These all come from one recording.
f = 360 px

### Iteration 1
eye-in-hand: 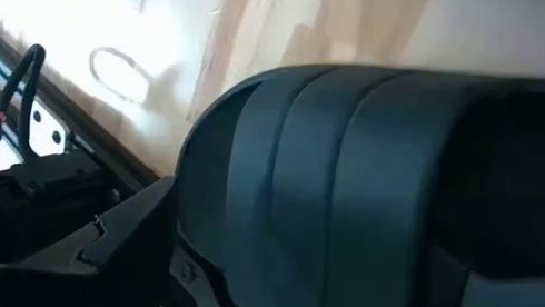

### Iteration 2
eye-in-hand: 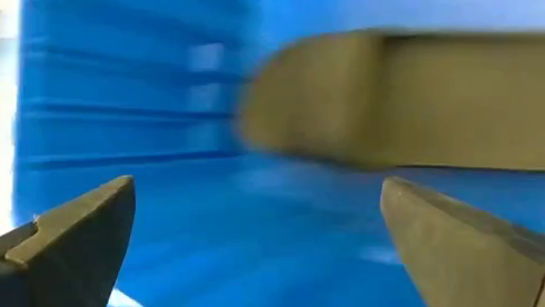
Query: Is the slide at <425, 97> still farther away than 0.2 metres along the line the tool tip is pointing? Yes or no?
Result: no
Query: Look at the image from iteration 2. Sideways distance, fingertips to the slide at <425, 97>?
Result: 0.107 metres right to line up with the slide at <425, 97>.
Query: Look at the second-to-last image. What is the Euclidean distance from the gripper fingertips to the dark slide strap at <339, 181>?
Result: approx 0.028 metres
